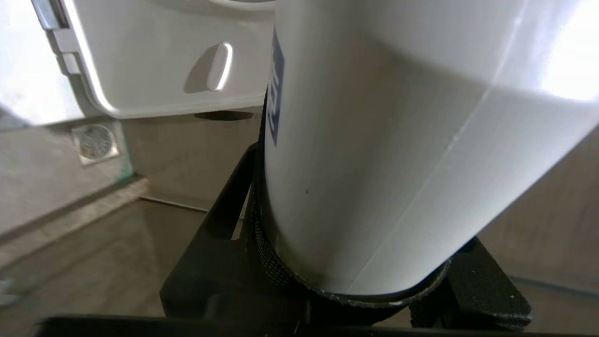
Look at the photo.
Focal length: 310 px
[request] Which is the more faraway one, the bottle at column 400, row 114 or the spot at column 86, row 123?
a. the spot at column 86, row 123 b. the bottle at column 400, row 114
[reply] a. the spot at column 86, row 123
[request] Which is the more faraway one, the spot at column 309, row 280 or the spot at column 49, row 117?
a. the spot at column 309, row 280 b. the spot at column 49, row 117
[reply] b. the spot at column 49, row 117
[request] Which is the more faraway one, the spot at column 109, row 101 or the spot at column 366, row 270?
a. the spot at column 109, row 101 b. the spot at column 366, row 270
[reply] a. the spot at column 109, row 101
